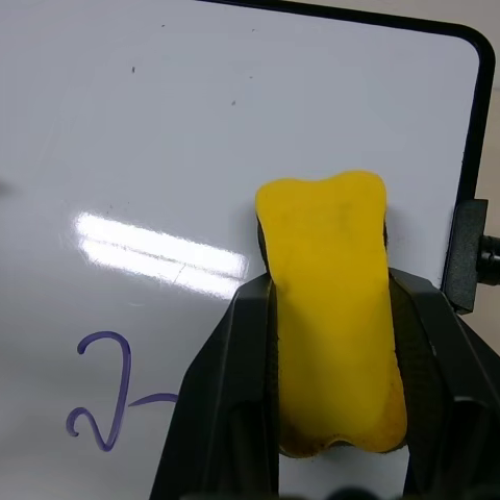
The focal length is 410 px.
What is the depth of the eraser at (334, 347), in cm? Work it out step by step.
True size: about 6.3 cm
Endpoints: (319, 180), (343, 442)
Size in the image = sqrt((343 - 319)^2 + (442 - 180)^2) = 263 px
Depth = focal length * true size / size in the image = 410 * 6.3 / 263 = 9.8 cm
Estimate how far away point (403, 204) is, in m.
0.122
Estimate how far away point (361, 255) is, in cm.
10.0
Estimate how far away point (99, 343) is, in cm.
11.8
